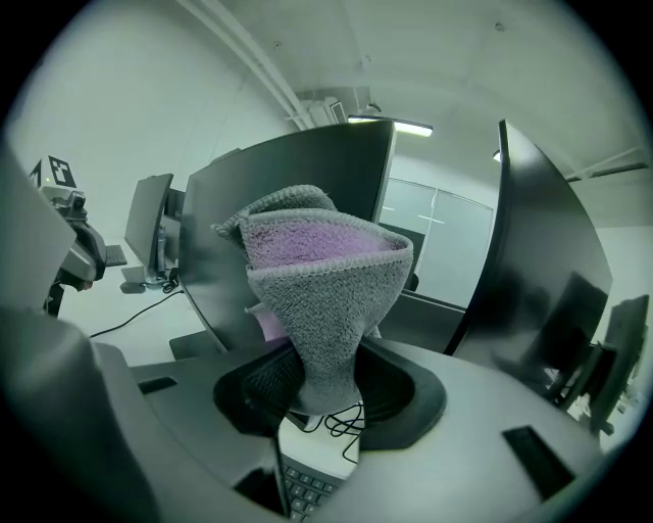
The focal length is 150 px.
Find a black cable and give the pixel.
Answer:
[342,419]

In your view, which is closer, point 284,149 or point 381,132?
point 381,132

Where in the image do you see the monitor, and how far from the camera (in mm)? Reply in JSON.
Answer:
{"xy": [297, 173], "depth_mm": 135}

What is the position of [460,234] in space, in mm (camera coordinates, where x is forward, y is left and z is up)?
(2141, -2279, 429)

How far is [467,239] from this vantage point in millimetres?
2106

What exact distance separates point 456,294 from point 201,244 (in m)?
3.264

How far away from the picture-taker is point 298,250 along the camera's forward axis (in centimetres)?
7.4

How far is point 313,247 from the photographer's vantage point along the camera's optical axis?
0.073 metres

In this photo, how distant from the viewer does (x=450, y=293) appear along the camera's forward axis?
225.5 centimetres

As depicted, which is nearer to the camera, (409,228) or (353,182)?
(353,182)

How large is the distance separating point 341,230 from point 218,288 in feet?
0.781

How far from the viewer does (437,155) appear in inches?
83.73

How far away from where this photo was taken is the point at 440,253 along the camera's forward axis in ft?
7.474

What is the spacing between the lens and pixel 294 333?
7.6cm

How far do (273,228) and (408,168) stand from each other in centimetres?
313.8

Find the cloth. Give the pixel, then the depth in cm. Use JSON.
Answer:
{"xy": [320, 297], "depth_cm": 7.1}

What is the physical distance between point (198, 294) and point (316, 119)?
10.238 ft

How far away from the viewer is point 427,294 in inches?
93.98

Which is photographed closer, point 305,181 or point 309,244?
point 309,244

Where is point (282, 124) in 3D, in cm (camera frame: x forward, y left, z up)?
(205.8, 75.9, 228.3)
